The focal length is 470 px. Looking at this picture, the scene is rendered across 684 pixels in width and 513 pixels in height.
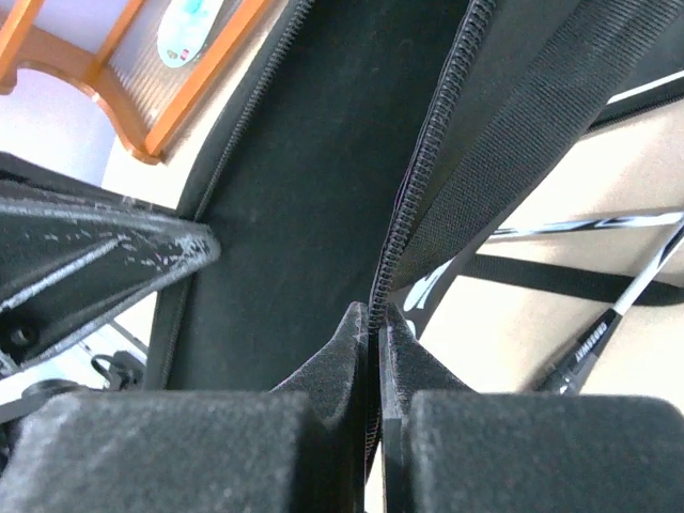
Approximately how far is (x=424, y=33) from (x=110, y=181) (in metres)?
0.54

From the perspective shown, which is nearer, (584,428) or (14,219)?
(584,428)

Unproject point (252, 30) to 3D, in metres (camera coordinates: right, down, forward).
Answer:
(-0.087, -0.224, 0.470)

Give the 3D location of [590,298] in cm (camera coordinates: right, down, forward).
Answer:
(16.0, 2.7, 28.5)

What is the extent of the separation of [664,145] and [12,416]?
0.50m

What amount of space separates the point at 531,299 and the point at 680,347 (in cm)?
9.0

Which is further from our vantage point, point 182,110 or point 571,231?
point 182,110

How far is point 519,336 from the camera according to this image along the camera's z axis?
0.31m

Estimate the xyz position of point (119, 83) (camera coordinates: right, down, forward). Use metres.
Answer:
(-0.263, -0.204, 0.572)

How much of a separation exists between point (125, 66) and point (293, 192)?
1.641ft

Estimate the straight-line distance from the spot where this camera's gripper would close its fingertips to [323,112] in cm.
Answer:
7.4

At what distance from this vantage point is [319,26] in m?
0.16

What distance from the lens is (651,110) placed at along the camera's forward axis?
27.5 centimetres

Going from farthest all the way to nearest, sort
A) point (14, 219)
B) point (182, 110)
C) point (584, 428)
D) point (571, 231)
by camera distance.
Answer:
1. point (182, 110)
2. point (571, 231)
3. point (14, 219)
4. point (584, 428)

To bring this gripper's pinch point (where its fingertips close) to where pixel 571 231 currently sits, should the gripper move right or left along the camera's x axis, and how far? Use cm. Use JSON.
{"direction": "right", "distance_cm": 14.0}

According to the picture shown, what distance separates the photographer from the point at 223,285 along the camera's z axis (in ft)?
0.64

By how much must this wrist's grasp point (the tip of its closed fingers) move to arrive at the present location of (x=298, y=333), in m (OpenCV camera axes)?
(-0.028, 0.014, 0.042)

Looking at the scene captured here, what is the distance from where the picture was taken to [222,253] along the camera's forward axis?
0.19m

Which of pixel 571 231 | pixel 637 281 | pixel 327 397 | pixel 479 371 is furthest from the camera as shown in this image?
pixel 479 371

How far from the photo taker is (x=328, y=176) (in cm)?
17.5

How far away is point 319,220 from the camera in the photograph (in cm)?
18.0

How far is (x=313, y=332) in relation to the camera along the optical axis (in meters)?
0.19

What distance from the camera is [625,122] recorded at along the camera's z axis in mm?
283

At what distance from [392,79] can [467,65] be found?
6.7 centimetres

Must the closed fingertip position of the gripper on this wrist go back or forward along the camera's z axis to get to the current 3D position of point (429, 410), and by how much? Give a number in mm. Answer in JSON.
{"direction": "back", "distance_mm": 115}

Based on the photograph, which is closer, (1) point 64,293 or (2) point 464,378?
(1) point 64,293

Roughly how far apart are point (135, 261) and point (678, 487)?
0.18 metres
